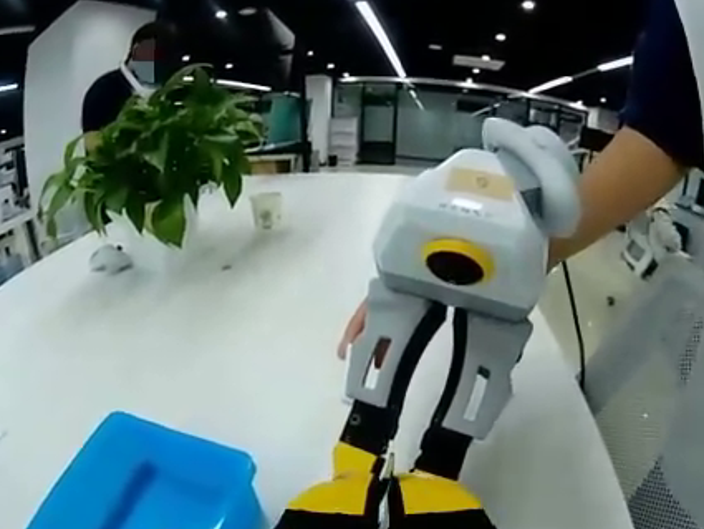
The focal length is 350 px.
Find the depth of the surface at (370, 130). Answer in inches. 240.6 inches
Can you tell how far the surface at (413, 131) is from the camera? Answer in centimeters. 593.7 centimeters
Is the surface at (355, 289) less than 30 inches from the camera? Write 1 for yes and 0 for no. 1
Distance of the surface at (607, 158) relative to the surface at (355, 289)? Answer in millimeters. 355 millimeters
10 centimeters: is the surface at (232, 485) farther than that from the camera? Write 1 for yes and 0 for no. 1
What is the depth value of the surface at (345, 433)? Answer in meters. 0.151 meters
